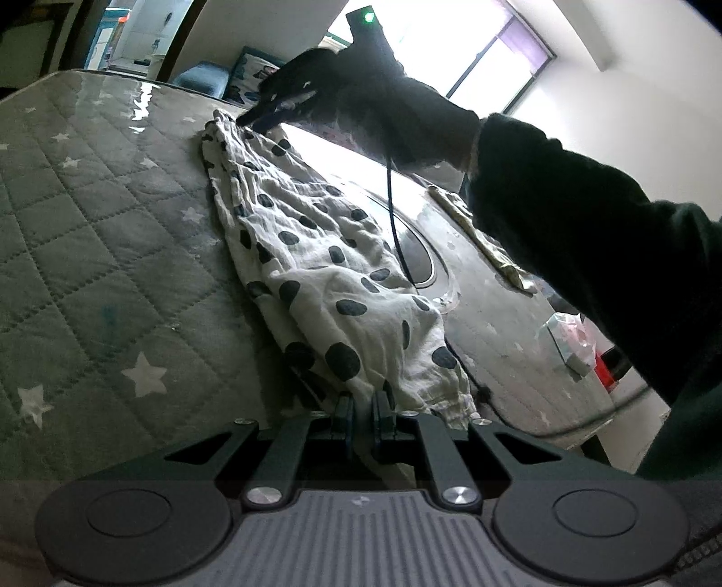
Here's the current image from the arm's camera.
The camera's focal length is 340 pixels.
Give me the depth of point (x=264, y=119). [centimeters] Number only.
26.4
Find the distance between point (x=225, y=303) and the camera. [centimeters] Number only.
21.2
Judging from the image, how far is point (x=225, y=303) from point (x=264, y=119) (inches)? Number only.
7.2
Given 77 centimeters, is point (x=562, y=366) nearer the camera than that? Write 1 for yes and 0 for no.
1
